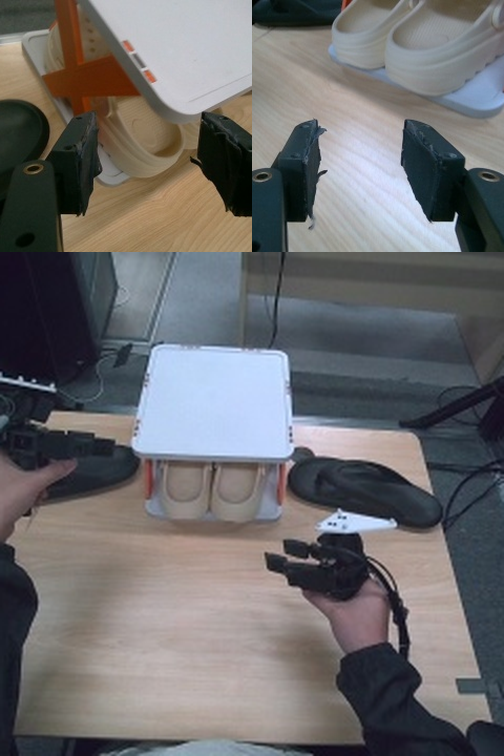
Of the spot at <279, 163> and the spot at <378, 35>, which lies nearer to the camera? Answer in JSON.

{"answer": "spot at <279, 163>"}

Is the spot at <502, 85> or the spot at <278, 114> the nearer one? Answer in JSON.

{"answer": "spot at <502, 85>"}

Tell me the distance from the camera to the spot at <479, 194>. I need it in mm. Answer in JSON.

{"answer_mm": 66}

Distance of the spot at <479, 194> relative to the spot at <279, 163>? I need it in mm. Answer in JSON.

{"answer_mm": 59}

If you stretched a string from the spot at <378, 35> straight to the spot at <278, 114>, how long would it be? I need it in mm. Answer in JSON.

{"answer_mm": 159}

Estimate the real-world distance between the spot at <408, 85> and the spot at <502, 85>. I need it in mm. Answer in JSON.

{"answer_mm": 89}

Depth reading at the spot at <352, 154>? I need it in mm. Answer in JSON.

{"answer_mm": 232}

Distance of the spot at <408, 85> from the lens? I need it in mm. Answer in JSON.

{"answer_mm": 235}

